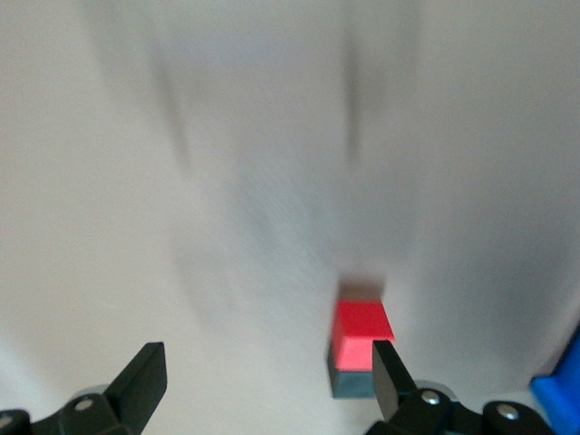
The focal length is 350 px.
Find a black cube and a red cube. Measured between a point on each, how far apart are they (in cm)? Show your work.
Black cube: at (349, 386), depth ≈ 25.4 cm
Red cube: at (362, 333), depth ≈ 23.2 cm
Difference in the image plane ≈ 4.6 cm
Depth difference = 25.4 - 23.2 = 2.2 cm
Distance = √(difference in the image plane² + depth difference²) = √(4.6² + 2.2²) = 5.1 cm
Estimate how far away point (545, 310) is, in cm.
27.6
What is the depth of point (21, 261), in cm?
22.6
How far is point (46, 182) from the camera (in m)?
0.199
